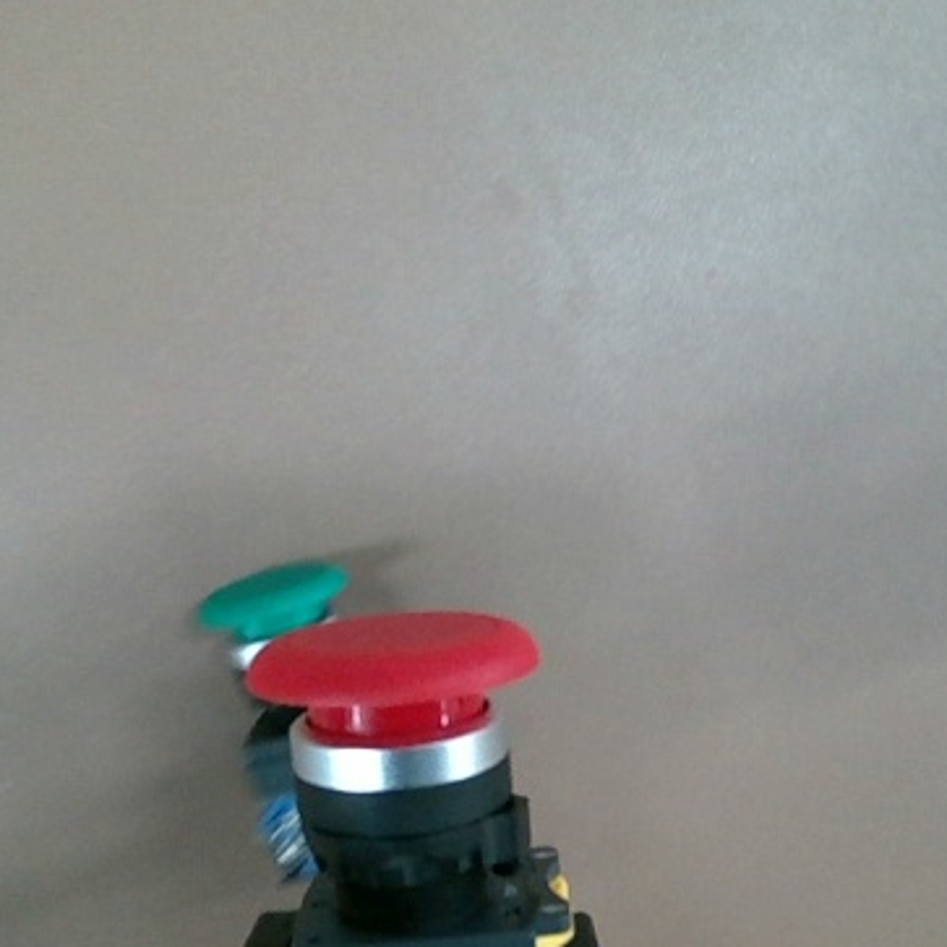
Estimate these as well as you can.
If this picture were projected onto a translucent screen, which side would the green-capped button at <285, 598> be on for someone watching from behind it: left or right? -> Right
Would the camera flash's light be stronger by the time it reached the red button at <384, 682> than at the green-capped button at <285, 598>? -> Yes
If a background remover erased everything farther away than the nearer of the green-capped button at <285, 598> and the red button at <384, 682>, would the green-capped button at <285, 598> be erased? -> Yes
